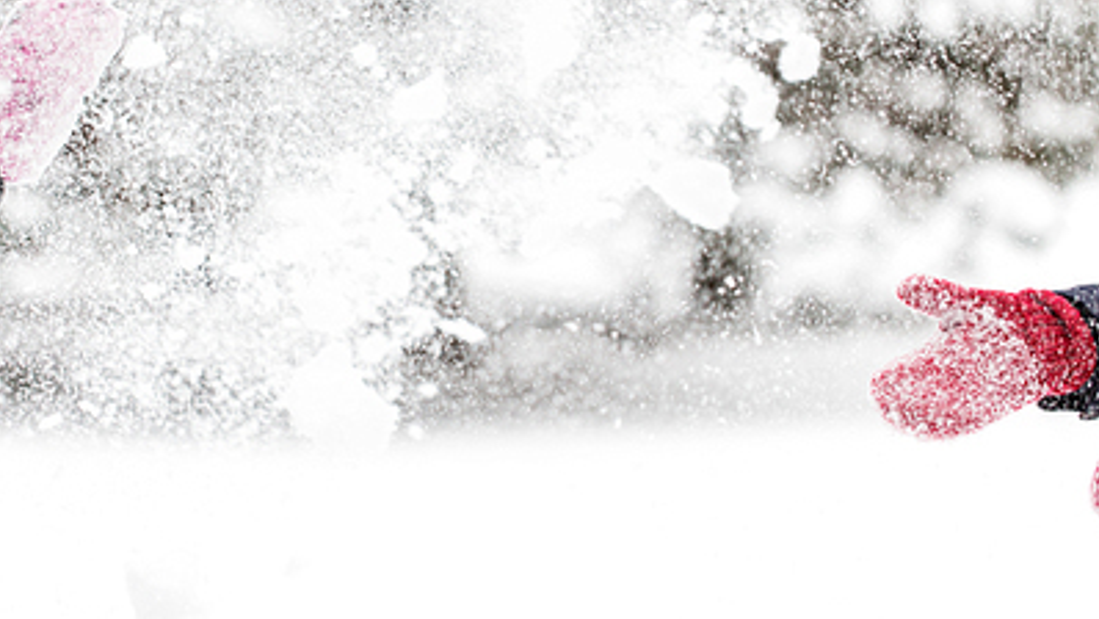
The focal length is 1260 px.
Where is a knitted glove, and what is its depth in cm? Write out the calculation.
Pixel: (984, 357)
Edges: (873, 393), (1086, 324)
Size in pixels = √((1086 − 873)² + (393 − 324)²) = 224 px
Physical size ≈ 19.0 cm
Distance = focal length × physical size / size in pixels = 1260 × 19.0 / 224 = 106.9 cm
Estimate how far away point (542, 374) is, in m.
0.988
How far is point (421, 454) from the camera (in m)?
1.011
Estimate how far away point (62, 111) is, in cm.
101.8
